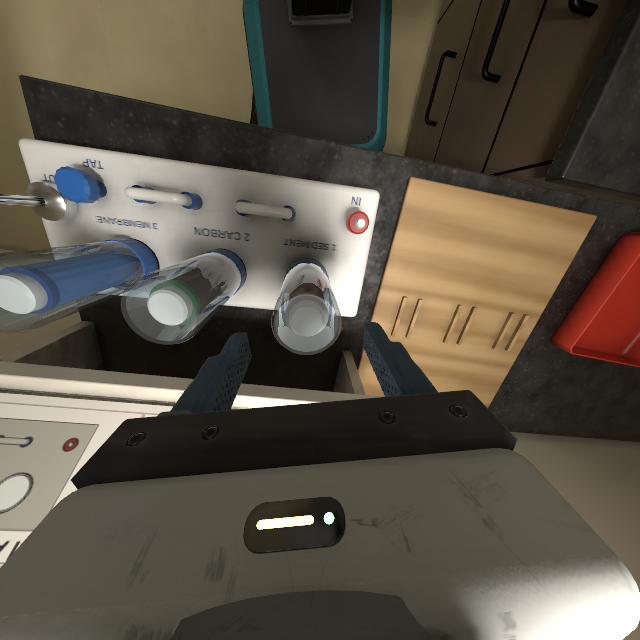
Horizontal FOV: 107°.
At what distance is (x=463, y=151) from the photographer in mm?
583

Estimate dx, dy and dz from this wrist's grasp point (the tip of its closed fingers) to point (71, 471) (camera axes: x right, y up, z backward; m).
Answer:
(-0.164, -0.092, -0.001)

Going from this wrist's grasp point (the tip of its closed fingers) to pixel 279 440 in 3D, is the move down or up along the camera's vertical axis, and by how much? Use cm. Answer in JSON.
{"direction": "down", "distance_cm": 1.8}

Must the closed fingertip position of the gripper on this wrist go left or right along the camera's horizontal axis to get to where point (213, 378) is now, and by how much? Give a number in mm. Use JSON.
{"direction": "left", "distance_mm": 41}

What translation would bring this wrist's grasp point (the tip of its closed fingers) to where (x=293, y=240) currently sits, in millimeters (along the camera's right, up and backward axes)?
(-25, 115, -137)

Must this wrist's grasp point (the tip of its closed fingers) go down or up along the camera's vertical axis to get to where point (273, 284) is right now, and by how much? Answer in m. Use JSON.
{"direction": "up", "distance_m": 0.062}

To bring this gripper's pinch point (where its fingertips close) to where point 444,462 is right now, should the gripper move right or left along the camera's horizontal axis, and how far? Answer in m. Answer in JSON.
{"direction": "right", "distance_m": 0.038}

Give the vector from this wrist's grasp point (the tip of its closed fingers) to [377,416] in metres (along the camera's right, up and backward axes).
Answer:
(0.026, -0.014, 0.095)

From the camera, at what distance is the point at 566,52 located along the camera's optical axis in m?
0.363

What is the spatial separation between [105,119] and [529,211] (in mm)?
560

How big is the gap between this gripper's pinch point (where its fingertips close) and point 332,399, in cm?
8.5

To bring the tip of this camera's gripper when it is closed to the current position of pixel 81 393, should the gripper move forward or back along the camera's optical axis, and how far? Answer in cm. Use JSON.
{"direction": "forward", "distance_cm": 3.2}

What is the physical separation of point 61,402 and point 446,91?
3.526 ft

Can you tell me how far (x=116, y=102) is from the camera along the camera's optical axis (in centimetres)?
27.3

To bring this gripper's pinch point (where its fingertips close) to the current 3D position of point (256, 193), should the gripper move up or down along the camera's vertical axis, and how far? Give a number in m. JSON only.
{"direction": "up", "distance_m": 0.163}

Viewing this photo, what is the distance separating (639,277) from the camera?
393mm

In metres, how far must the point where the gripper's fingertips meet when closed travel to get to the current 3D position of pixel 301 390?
0.081

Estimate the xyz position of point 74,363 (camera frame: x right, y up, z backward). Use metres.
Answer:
(-0.367, -0.065, -0.351)

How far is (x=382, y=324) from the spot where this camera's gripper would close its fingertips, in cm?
25.6

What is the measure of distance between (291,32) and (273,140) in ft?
2.337
